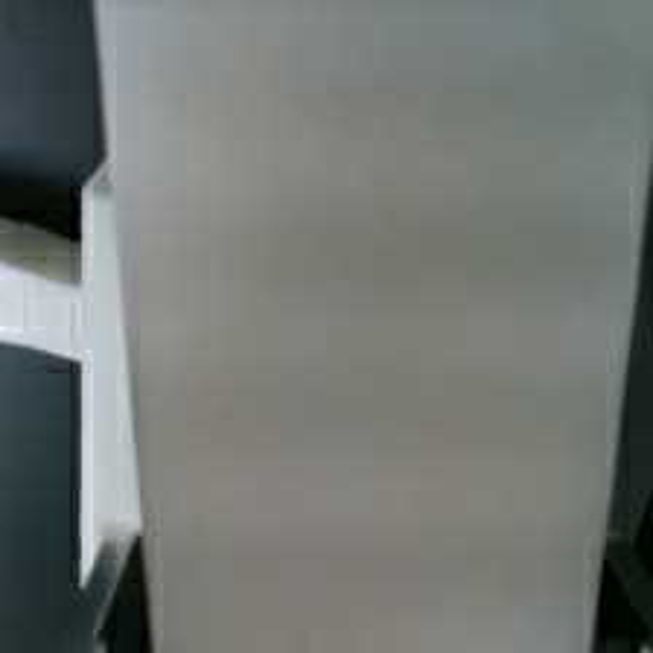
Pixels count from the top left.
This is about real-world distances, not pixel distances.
What's the distance between the spot at pixel (48,389) and the spot at pixel (77,485)? Reply in plain English. roughly 1.4 inches
What is the depth value of the spot at pixel (48,389)? Reply in plain English. Depth: 9.6 inches.
how far away is the spot at pixel (4,106) from the camera in this shot
Reply in plain English. Around 8.4 inches.
Are the camera and the spot at pixel (68,281) more than 6 inches apart? (Y/N) Y
